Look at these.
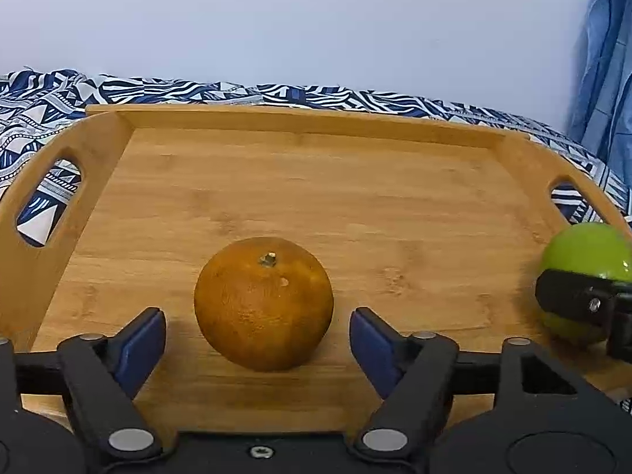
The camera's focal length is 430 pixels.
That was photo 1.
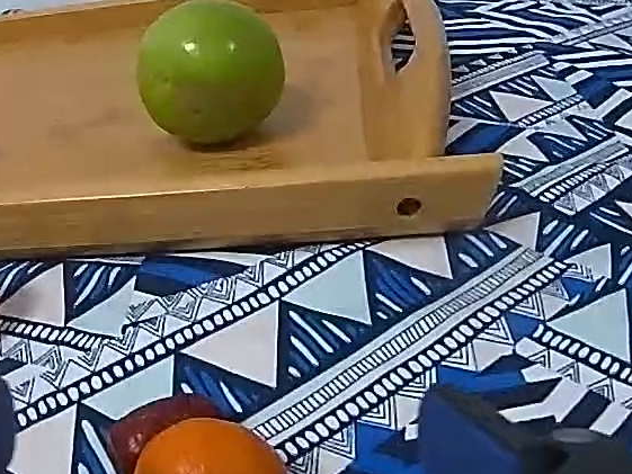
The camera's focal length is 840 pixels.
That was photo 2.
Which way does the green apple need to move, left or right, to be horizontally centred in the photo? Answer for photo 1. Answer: left
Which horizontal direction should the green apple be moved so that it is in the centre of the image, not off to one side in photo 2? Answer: right
